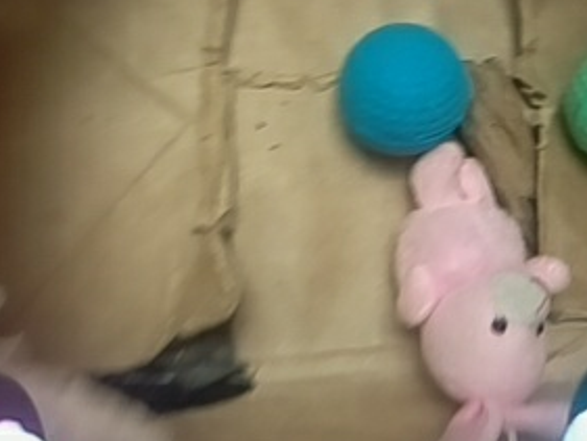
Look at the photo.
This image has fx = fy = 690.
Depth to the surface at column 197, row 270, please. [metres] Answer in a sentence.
The camera is separated from the surface at column 197, row 270 by 0.211 m.
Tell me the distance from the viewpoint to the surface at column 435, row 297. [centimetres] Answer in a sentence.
Looking through the camera, the surface at column 435, row 297 is about 20.3 cm away.
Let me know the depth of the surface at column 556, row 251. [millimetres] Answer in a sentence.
The range from the camera to the surface at column 556, row 251 is 225 mm.
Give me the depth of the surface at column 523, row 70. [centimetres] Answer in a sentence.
The surface at column 523, row 70 appears at a camera distance of 23.1 cm.
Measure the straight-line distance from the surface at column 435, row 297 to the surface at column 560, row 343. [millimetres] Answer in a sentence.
The vector from the surface at column 435, row 297 to the surface at column 560, row 343 has a length of 52 mm.
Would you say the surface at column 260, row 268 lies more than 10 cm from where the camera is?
Yep.
